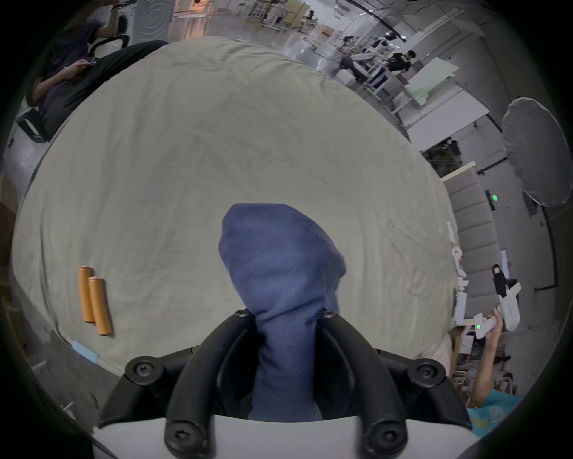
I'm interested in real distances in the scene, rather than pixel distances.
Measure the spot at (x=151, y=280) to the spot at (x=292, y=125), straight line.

15.0 in

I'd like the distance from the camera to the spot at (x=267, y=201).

9.9 in

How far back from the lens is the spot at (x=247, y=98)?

11.9 in

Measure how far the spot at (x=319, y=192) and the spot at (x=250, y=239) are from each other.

9.1 in

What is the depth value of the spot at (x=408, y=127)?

99.4 in

